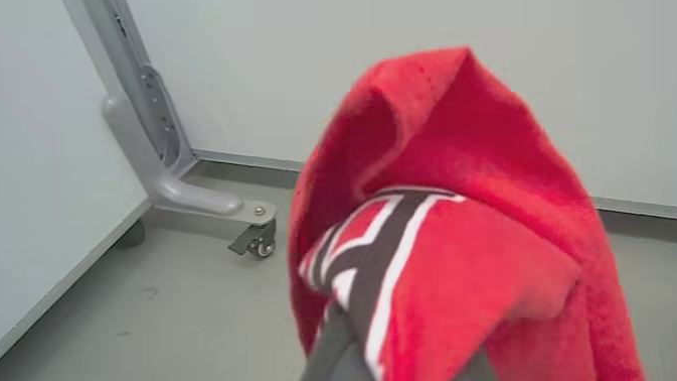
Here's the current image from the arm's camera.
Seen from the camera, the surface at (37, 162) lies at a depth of 24.4 inches.
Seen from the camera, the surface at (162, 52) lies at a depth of 30.6 inches.
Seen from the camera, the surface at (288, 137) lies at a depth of 31.1 inches.
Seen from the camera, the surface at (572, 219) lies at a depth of 4.5 inches.
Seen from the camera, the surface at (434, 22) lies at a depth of 22.9 inches.
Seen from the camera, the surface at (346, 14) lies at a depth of 24.4 inches.
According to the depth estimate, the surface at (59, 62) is 24.7 inches from the camera.
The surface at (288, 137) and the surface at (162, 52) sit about 9.0 inches from each other.
